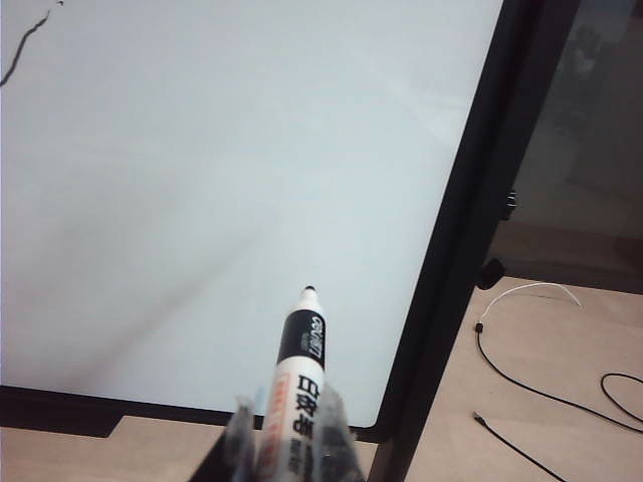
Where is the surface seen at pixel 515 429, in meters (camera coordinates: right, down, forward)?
(0.544, 0.547, 1.325)

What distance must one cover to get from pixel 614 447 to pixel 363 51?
151.5 cm

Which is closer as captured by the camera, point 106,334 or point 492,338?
point 106,334

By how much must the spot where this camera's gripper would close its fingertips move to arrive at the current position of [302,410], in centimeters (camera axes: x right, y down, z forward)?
(0.3, 0.3, 1.2)

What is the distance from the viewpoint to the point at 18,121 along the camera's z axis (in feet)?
0.903

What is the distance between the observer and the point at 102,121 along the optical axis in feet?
0.906

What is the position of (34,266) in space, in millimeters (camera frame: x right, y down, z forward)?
(-204, 19, 319)

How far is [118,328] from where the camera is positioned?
13.50 inches

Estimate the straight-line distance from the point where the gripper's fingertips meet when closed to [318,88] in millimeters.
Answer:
215

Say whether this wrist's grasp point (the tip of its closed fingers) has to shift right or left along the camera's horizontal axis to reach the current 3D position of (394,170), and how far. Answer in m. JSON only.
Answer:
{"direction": "right", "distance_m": 0.052}

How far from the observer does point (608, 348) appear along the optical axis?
179.6 centimetres

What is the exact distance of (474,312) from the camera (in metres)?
1.867

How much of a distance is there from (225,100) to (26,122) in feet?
0.397

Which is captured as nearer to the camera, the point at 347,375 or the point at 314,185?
the point at 314,185

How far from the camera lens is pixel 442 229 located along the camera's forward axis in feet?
1.014

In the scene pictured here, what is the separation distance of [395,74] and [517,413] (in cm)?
138.7

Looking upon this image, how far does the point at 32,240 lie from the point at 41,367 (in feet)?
0.368

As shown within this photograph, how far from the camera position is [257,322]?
1.127 feet

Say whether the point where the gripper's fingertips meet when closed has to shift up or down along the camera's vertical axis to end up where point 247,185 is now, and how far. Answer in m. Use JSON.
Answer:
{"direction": "up", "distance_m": 0.072}

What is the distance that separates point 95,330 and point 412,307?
23.7 cm

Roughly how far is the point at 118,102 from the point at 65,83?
30mm

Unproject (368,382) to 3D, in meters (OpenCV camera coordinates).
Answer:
(0.033, 0.116, 0.372)

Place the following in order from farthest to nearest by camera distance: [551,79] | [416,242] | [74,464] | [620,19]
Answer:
[620,19], [74,464], [416,242], [551,79]

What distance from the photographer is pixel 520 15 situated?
25.0 cm

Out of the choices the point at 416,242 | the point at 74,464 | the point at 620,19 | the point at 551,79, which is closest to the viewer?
the point at 551,79

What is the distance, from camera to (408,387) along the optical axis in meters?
0.370

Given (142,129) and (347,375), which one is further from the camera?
(347,375)
